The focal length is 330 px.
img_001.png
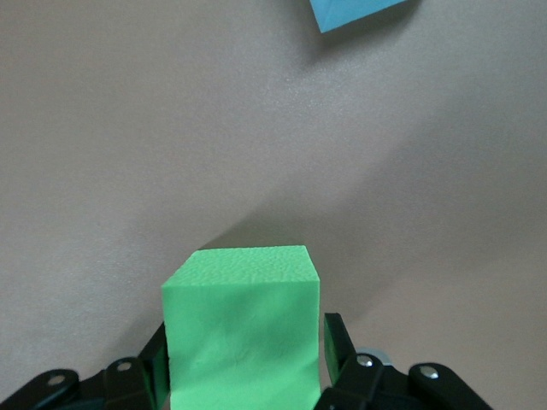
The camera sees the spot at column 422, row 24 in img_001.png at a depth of 0.17 m.
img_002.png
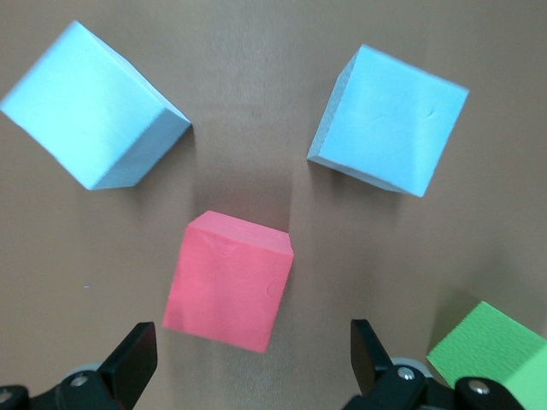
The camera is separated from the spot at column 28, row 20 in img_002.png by 0.22 m.
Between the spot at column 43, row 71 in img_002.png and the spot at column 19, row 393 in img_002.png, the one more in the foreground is the spot at column 19, row 393 in img_002.png.
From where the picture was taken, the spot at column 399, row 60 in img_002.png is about 0.22 m away.
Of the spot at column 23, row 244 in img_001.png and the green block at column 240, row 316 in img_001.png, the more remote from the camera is the spot at column 23, row 244 in img_001.png.
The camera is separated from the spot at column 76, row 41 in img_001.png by 0.17 m.
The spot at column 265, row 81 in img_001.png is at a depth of 0.17 m.
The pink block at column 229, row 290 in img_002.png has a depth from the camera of 0.18 m.
